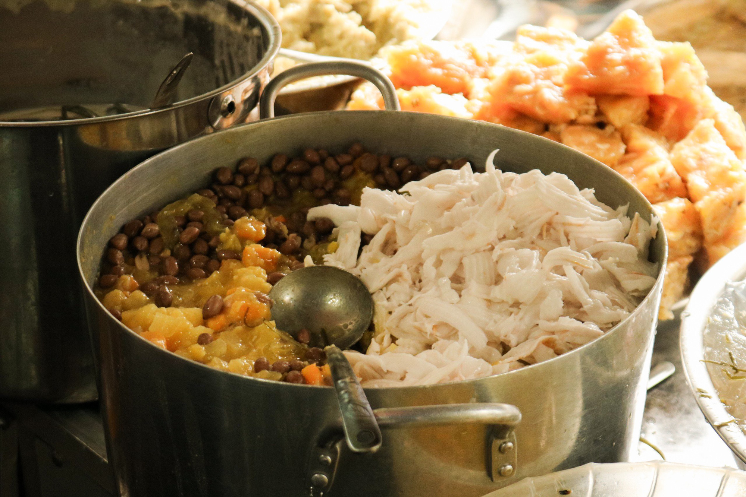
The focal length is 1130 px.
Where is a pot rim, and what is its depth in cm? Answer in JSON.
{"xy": [420, 114], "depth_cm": 72.7}
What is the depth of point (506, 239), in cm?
64.4
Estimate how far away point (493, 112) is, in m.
0.791
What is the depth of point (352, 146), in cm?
74.4
